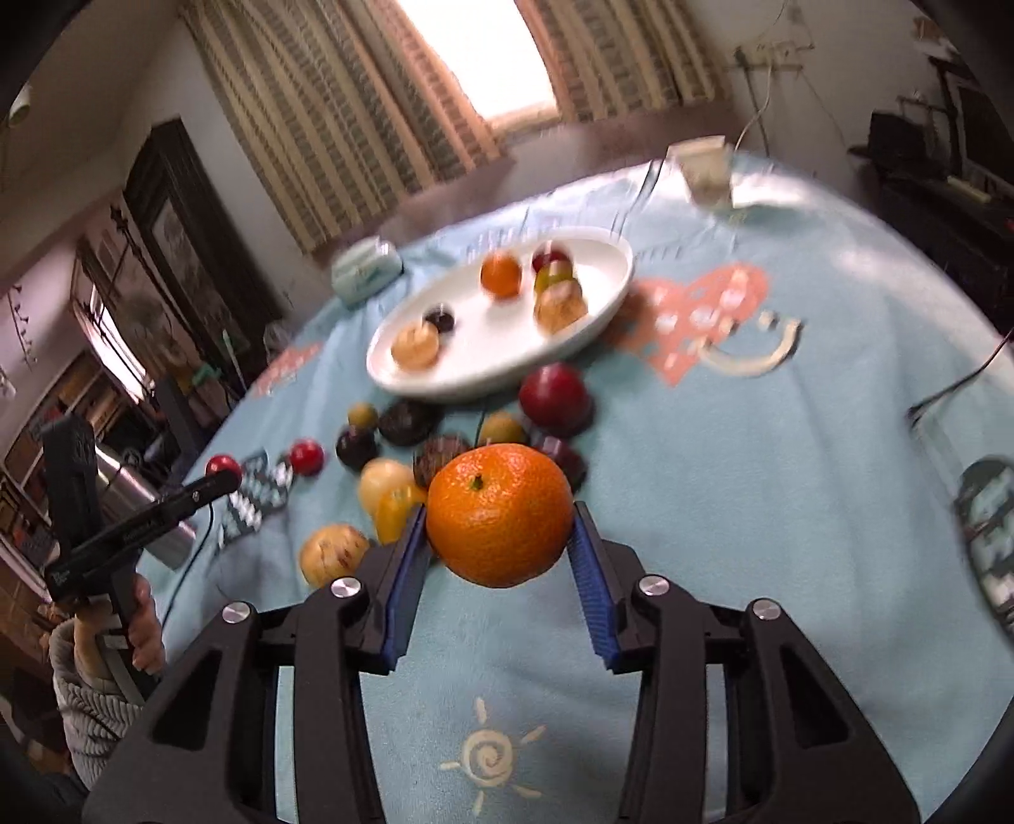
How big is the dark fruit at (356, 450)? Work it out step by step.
Real size ≈ 3.2 cm
Opposite edges: (353, 469), (360, 428)
Apparent size = √((360 - 353)² + (469 - 428)²) = 42 px
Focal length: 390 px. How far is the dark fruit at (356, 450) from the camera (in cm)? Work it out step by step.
Distance = focal length × real size / apparent size = 390 × 3.2 / 42 = 29.7 cm
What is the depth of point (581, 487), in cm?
19.5
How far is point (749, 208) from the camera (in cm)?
32.3
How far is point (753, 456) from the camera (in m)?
0.158
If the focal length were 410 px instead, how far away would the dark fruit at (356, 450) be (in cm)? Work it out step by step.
Distance = focal length × real size / apparent size = 410 × 3.2 / 42 = 31.2 cm
